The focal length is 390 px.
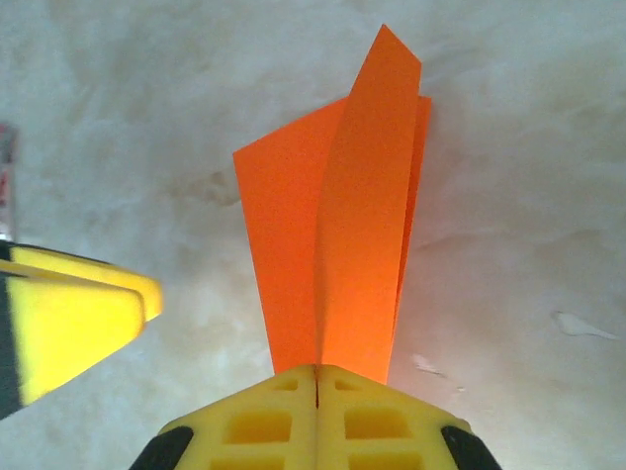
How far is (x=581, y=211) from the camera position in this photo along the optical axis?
125 millimetres

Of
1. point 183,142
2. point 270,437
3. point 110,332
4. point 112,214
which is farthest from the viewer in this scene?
point 112,214

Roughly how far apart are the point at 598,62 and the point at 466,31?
4.7 centimetres

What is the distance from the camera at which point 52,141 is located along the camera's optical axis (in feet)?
1.085

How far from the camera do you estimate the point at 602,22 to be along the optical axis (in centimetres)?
12.6

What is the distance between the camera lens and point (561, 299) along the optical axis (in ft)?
0.414

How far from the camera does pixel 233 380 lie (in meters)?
0.200

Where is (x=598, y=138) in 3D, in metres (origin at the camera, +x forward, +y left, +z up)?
(0.124, -0.092, 0.031)

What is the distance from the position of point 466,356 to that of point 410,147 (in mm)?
78

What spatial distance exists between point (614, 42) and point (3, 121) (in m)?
0.495

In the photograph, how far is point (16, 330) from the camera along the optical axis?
0.104 m

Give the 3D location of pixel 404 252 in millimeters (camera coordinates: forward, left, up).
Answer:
(155, -37, -7)

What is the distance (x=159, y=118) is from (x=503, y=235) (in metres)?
0.215

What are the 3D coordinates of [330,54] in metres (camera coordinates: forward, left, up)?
(0.182, -0.008, 0.084)

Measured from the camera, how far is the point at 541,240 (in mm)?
130

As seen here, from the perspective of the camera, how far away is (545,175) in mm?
131

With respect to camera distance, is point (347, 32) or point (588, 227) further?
point (347, 32)

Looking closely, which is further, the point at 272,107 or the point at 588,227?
the point at 272,107

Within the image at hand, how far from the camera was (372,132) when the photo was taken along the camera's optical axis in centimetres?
12.6

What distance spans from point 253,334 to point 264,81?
0.429 ft

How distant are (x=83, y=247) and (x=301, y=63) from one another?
0.215 meters

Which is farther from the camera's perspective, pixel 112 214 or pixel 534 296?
pixel 112 214

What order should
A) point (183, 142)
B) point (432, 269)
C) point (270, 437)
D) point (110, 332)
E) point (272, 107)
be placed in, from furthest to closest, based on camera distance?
point (183, 142), point (272, 107), point (432, 269), point (110, 332), point (270, 437)
